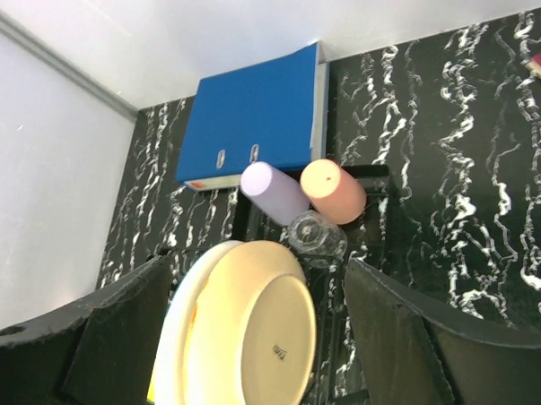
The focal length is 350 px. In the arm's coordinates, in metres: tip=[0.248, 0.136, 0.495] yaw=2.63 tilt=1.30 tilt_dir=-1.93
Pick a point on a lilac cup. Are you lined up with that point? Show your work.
Lilac cup: pixel (272, 190)
Going straight down, the gripper lands at: (409, 334)
Gap right in the image ~ -0.155 m
Gap up in the image ~ 0.220 m
Image right, in the arm's axes = (cos(yaw), sin(yaw)) = (cos(2.63), sin(2.63)) = (-0.872, 0.490)
Image up, in the arm's axes = (-sin(yaw), cos(yaw)) = (-0.490, -0.872)
Move = gap right * image right + gap up * image up = -0.155 * (-0.872, 0.490) + 0.220 * (-0.490, -0.872) = (0.027, -0.268) m
New position = tip + move = (0.248, 0.136) + (0.027, -0.268) = (0.275, -0.132) m
Length of the move = sqrt(0.027**2 + (-0.268)**2) = 0.269 m
Lined up (within 0.02 m)? 0.269 >= 0.02, so no
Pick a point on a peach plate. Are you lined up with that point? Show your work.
Peach plate: pixel (272, 349)
Going straight down, the gripper lands at: (409, 334)
Gap right in the image ~ -0.077 m
Gap up in the image ~ -0.028 m
Image right, in the arm's axes = (cos(yaw), sin(yaw)) = (cos(2.63), sin(2.63)) = (-0.872, 0.490)
Image up, in the arm's axes = (-sin(yaw), cos(yaw)) = (-0.490, -0.872)
Move = gap right * image right + gap up * image up = -0.077 * (-0.872, 0.490) + (-0.028) * (-0.490, -0.872) = (0.081, -0.013) m
New position = tip + move = (0.248, 0.136) + (0.081, -0.013) = (0.329, 0.123) m
Length of the move = sqrt(0.081**2 + (-0.013)**2) = 0.082 m
Lined up (within 0.02 m)? 0.082 >= 0.02, so no
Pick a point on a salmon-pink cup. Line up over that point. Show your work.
Salmon-pink cup: pixel (333, 190)
Going straight down, the gripper lands at: (409, 334)
Gap right in the image ~ -0.054 m
Gap up in the image ~ 0.192 m
Image right, in the arm's axes = (cos(yaw), sin(yaw)) = (cos(2.63), sin(2.63)) = (-0.872, 0.490)
Image up, in the arm's axes = (-sin(yaw), cos(yaw)) = (-0.490, -0.872)
Move = gap right * image right + gap up * image up = -0.054 * (-0.872, 0.490) + 0.192 * (-0.490, -0.872) = (-0.047, -0.194) m
New position = tip + move = (0.248, 0.136) + (-0.047, -0.194) = (0.201, -0.058) m
Length of the move = sqrt((-0.047)**2 + (-0.194)**2) = 0.200 m
Lined up before moving (within 0.02 m)? 0.200 >= 0.02, so no
